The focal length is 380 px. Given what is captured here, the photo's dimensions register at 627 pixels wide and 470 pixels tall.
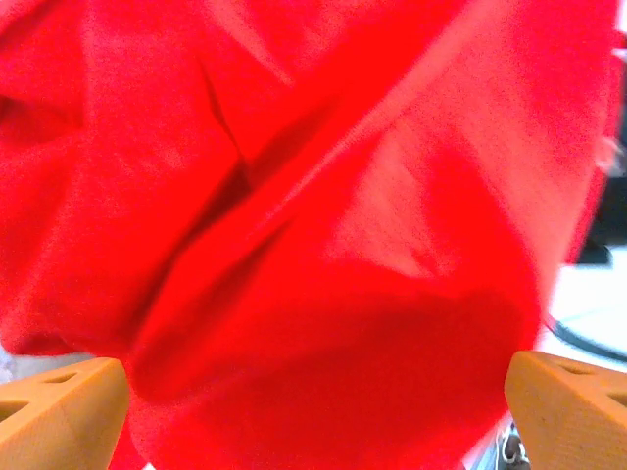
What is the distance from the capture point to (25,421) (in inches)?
2.53

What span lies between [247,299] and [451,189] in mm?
57

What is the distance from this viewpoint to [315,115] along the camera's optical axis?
0.313 feet

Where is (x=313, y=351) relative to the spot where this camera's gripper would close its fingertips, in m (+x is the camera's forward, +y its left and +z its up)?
(0.007, 0.000, 0.003)

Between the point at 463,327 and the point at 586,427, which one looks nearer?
the point at 586,427

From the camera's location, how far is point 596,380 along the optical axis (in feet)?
0.24

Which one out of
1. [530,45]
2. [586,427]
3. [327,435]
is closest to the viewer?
[586,427]

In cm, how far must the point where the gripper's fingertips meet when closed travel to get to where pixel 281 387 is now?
1.9

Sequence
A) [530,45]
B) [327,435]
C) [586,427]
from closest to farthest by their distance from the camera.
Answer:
1. [586,427]
2. [530,45]
3. [327,435]

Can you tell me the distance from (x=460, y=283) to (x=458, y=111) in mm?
41

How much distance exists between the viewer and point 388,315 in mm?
95

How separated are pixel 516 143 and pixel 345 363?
0.07 metres

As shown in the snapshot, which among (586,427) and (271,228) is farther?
(271,228)

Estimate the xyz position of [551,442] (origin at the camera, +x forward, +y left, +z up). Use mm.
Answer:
(78, -50, -43)

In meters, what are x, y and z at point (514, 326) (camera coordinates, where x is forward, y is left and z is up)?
(0.095, -0.052, -0.024)

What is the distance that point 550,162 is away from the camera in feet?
0.30

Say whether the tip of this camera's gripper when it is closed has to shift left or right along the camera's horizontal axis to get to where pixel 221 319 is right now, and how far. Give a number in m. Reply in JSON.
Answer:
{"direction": "left", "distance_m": 0.024}

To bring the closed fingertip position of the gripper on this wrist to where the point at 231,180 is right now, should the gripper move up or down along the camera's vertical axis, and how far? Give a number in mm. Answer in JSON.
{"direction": "up", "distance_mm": 49}

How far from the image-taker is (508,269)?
9.1cm

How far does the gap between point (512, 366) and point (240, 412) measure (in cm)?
7.5

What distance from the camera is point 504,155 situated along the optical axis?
0.09m

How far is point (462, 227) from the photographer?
0.09 meters

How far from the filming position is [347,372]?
0.10 metres

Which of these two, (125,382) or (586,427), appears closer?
(586,427)

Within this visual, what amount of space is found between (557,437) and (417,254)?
0.150ft

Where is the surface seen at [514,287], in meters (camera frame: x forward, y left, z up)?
(0.092, -0.050, -0.013)
